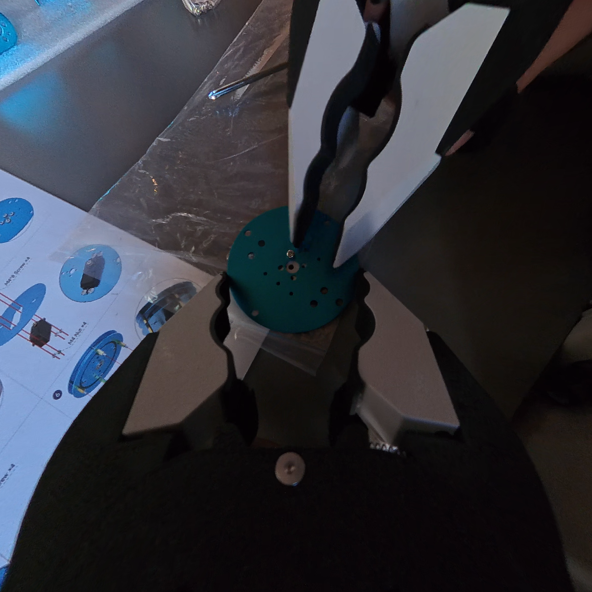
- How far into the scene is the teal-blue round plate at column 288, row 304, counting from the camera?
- 14.6 centimeters
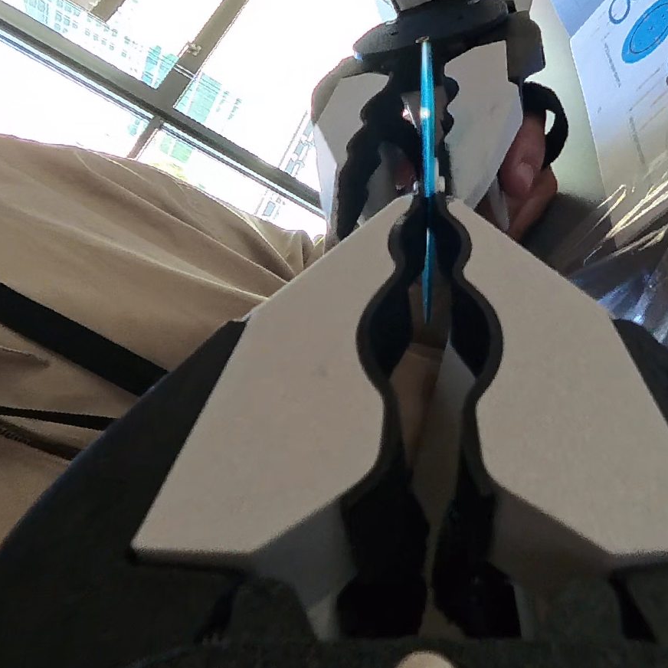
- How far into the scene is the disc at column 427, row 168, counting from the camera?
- 14.4 centimeters
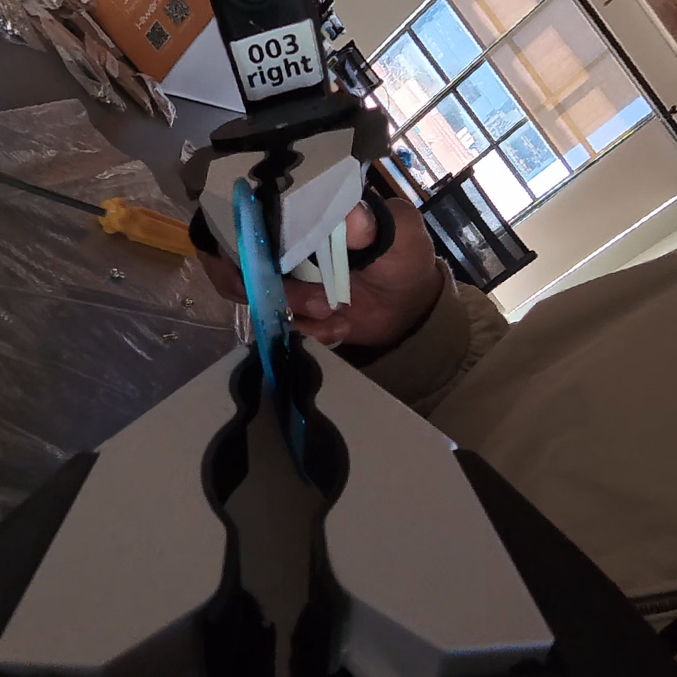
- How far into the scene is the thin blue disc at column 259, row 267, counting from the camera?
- 15.1 centimeters
